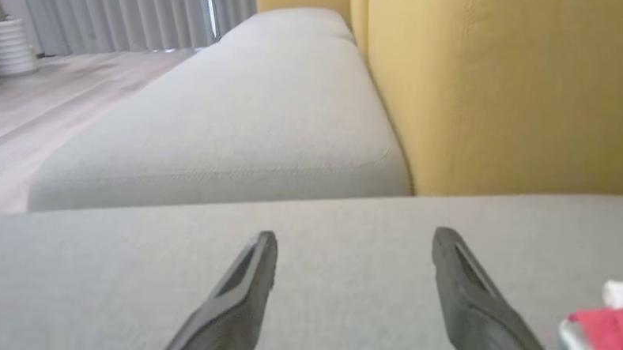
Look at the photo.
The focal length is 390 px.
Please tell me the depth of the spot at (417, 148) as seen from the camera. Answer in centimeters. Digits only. 55.8
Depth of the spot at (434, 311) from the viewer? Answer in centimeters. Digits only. 22.4
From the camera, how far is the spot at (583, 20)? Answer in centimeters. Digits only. 37.7
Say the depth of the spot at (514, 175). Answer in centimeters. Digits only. 45.5
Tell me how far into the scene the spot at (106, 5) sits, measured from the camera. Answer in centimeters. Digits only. 351.8
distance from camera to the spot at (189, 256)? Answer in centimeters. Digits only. 29.6
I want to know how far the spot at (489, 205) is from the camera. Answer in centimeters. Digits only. 34.5
